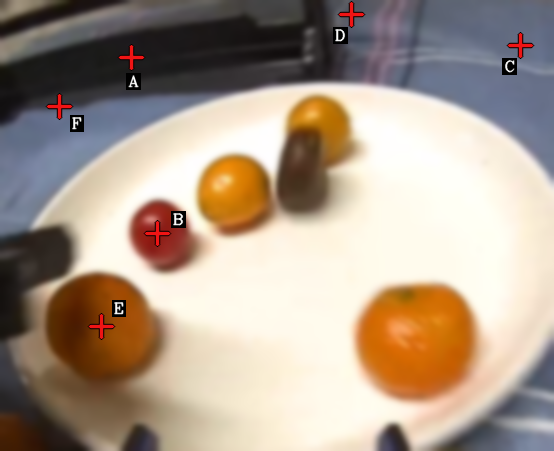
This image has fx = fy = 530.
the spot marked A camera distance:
15.9 inches
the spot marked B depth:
9.5 inches
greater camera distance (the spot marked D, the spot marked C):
The spot marked D
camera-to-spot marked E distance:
7.4 inches
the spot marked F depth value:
18.0 inches
